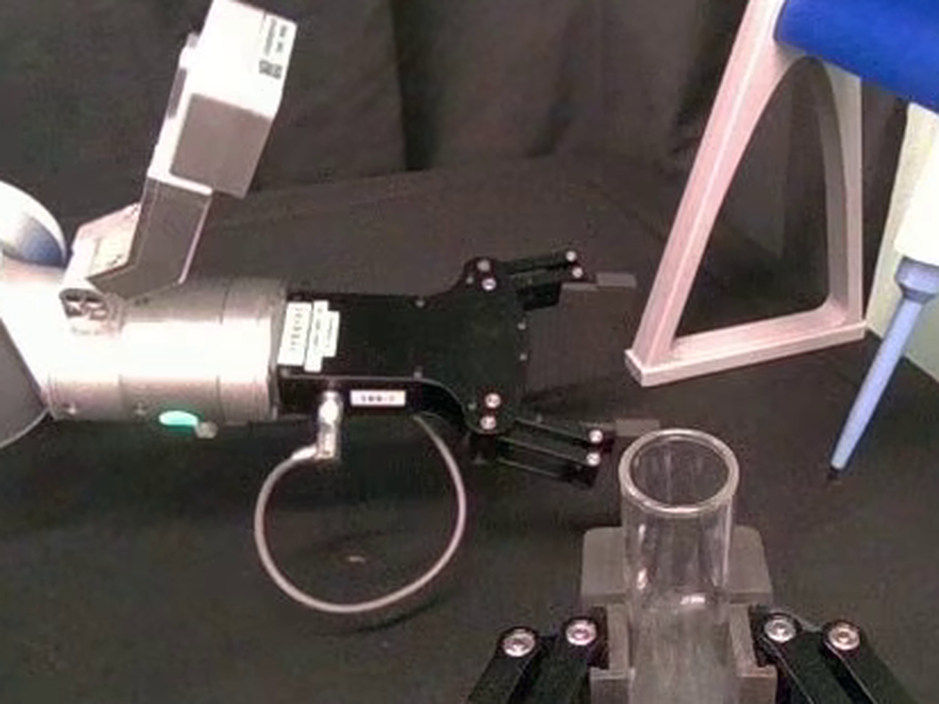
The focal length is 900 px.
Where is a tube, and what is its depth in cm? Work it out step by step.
Pixel: (678, 471)
Opposite edges: (628, 583), (726, 583)
Size in pixels = 726 - 628 = 98 px
Physical size ≈ 1.5 cm
Distance from the camera = focal length · physical size / size in pixels = 900 · 1.5 / 98 = 13.8 cm
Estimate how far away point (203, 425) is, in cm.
35.5
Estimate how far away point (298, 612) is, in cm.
37.8
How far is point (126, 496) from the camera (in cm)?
42.8
